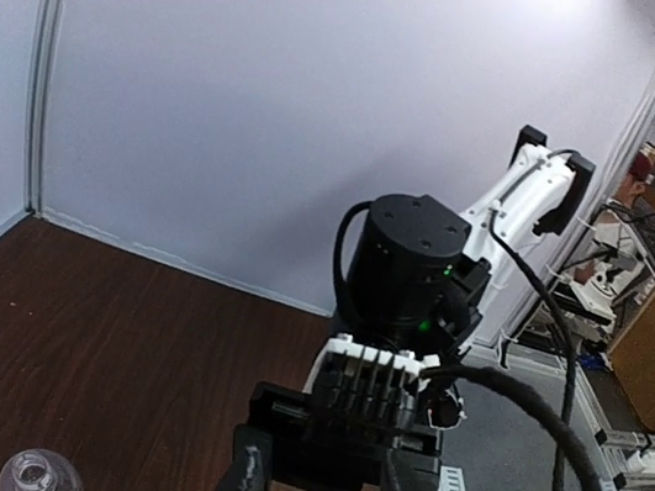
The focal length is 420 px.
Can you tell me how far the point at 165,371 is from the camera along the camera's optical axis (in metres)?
0.511

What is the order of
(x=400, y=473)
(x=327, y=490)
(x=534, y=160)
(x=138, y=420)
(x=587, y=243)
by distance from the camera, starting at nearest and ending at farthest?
1. (x=400, y=473)
2. (x=327, y=490)
3. (x=534, y=160)
4. (x=138, y=420)
5. (x=587, y=243)

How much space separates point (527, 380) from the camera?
766mm

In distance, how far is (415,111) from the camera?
2.019ft

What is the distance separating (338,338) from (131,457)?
15.08 inches

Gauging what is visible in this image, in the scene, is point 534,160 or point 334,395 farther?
point 534,160

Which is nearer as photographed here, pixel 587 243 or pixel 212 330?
pixel 212 330

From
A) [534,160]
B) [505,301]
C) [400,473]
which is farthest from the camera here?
[505,301]

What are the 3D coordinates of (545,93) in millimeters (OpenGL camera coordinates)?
(355, 248, -581)

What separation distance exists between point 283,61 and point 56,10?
0.420 metres

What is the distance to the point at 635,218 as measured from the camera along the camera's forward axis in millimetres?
602

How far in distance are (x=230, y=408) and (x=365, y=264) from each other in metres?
0.374

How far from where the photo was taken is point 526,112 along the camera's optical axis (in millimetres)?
600

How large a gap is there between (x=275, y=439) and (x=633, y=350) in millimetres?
3115

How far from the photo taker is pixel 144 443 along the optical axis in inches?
16.17

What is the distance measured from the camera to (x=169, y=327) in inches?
22.84

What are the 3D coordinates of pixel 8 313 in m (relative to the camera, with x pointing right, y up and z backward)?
(-0.455, -0.095, -0.465)

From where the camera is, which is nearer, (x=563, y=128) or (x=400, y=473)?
(x=400, y=473)

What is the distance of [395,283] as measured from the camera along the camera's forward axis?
0.215m

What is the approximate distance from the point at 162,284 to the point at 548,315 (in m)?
0.923

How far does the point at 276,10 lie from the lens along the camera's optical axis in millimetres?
551

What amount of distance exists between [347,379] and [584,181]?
384 mm

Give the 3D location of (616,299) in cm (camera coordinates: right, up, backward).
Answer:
(100.5, -18.0, -120.0)
